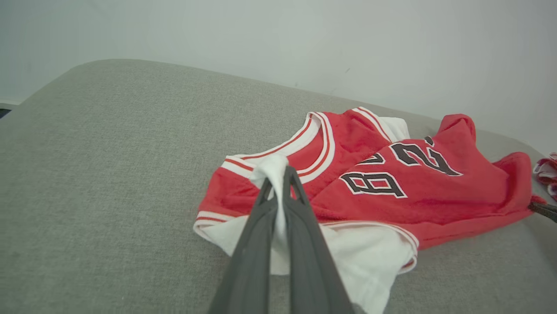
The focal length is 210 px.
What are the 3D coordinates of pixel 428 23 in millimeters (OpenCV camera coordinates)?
(344, -287, 464)

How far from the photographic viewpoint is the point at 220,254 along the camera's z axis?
150 millimetres

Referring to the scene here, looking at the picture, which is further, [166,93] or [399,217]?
[166,93]

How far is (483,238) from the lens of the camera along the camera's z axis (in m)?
0.212

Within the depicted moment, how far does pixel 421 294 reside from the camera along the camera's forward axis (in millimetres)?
161

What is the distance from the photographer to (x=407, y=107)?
24.11 inches

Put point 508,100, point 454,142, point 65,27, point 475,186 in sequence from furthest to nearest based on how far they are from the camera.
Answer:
point 508,100, point 65,27, point 454,142, point 475,186

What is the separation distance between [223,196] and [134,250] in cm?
6.9

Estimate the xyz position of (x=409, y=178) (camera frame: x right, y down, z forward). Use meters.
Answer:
(0.131, 0.028, 0.208)

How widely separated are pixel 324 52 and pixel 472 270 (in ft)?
1.535

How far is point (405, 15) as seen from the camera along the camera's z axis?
1.482 ft

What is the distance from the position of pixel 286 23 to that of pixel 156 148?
0.392 m

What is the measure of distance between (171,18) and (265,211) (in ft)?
1.677

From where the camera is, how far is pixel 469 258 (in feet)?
0.630

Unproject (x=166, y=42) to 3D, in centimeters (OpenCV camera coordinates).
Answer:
(-24.5, -23.9, 46.5)

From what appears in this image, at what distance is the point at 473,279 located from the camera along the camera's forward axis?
18.0 centimetres

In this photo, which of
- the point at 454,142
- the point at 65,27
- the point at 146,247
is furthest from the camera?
the point at 65,27

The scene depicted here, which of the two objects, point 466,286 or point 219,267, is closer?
point 219,267

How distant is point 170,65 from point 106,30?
0.815 feet

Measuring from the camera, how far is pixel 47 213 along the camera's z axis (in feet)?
0.473

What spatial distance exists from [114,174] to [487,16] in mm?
756

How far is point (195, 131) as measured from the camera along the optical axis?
0.740 ft
